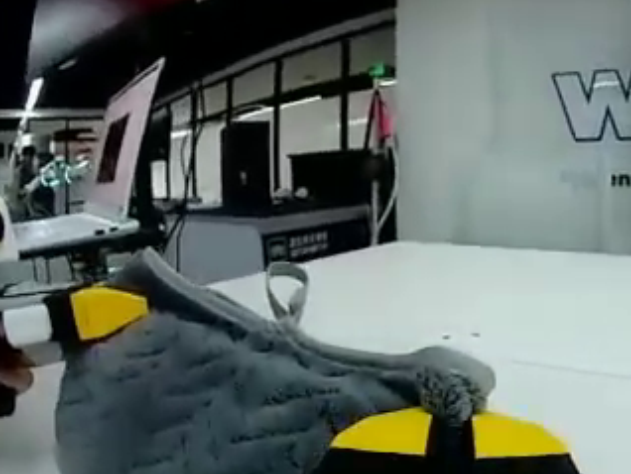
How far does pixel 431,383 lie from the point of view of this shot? It's 117 mm away.
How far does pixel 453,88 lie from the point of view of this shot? It's 2481 mm away.
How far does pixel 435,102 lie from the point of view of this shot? It's 2570 mm away.
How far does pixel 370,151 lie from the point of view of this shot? It's 2745 mm away.
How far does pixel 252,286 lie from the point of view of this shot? It's 741 mm away.
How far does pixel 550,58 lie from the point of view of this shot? It's 2170 mm away.
